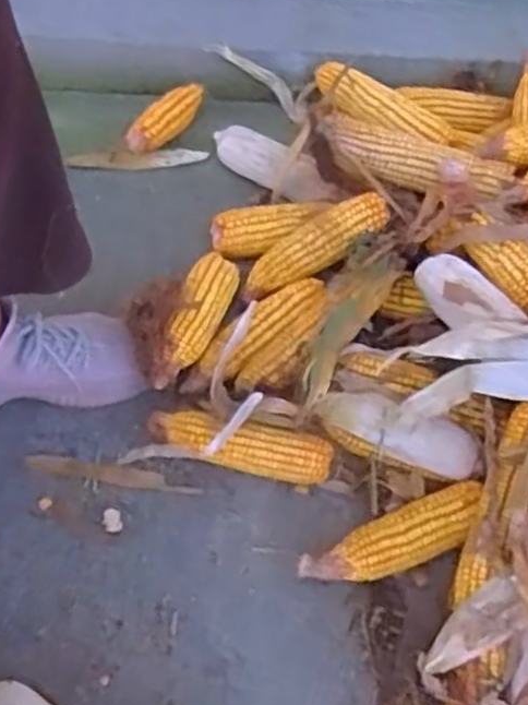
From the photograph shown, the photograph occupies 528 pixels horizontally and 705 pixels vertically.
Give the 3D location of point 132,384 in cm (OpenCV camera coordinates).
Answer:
(-12.5, 3.1, 76.0)

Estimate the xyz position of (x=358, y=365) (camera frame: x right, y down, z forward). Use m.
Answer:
(0.088, 0.012, 0.757)

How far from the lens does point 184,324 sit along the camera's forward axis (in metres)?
0.748

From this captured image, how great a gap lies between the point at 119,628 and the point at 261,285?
13.80 inches

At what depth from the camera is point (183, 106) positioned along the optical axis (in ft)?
3.014

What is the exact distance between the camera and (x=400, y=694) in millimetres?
648

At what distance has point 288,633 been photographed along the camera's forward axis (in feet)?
2.223

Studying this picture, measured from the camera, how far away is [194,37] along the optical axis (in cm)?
95.0

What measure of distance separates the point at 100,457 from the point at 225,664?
0.217 metres

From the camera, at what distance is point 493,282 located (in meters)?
0.732

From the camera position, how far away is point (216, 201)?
89.4cm

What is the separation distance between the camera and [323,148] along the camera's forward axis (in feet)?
2.708

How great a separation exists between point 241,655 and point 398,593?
14.5 centimetres

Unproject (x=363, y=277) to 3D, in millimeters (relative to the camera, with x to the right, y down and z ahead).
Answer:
(95, -71, 771)

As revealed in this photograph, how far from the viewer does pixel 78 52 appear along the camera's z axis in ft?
3.155

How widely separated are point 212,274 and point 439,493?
0.301 metres

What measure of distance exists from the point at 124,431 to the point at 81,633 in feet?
0.607

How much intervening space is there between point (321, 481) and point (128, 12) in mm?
610
